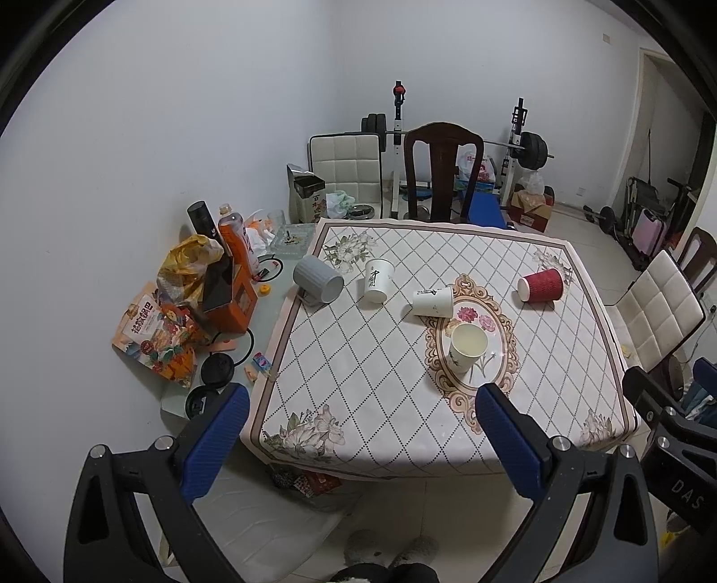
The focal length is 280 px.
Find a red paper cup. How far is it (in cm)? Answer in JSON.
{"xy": [543, 286], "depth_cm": 58.5}
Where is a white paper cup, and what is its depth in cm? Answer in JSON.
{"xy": [469, 341], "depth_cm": 48.2}
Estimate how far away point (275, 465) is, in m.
0.644
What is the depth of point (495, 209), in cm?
181.9
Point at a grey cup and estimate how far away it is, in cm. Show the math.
Pixel: (322, 282)
Opposite edges: (297, 264), (337, 297)
Span in pixels = √((337 - 297)² + (297 - 264)²) = 52 px
True span ≈ 12.7 cm
Depth = focal length × true span / span in pixels = 280 × 12.7 / 52 = 68.4 cm
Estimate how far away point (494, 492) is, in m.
0.889
